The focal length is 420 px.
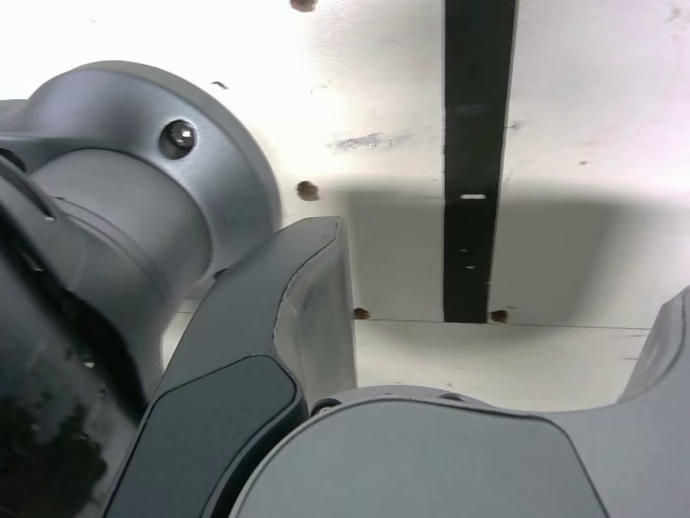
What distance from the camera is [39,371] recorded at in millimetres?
91

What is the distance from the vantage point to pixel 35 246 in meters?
0.087

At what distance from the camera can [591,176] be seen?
0.467ft

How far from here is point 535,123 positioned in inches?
5.28

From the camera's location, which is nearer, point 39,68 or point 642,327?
point 39,68

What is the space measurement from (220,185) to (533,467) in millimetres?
133

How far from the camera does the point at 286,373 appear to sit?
0.071 meters

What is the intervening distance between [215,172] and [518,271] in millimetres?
126

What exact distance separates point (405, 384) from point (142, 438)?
0.188 m

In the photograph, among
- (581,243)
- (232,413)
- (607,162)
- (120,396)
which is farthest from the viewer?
(581,243)

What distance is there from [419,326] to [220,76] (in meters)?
0.138

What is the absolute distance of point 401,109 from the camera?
13.9 cm

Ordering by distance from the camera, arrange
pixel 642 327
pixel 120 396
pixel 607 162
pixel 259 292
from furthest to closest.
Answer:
pixel 642 327, pixel 607 162, pixel 120 396, pixel 259 292

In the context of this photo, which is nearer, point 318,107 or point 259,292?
point 259,292

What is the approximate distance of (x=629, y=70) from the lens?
12.0 cm

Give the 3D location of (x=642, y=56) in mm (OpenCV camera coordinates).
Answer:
(85, -57, 118)

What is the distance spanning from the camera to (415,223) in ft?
0.546

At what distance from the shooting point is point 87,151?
0.139 m

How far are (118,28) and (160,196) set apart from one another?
57mm

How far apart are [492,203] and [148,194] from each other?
4.74 inches

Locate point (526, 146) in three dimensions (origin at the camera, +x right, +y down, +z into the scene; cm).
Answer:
(6.2, -3.8, 14.0)

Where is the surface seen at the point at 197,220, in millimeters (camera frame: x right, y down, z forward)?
(-52, -14, 153)

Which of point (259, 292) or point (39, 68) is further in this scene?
point (39, 68)
